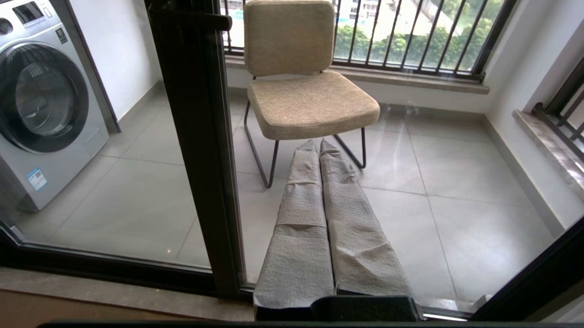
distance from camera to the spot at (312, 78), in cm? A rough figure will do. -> around 179 cm
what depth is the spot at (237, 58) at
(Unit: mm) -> around 2181 mm
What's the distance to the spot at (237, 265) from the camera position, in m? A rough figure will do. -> around 1.00 m
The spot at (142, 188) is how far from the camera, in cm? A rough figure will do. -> around 160 cm
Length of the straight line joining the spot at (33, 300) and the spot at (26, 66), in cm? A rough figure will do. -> around 95 cm
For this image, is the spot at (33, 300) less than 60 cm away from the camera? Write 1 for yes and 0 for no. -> 0
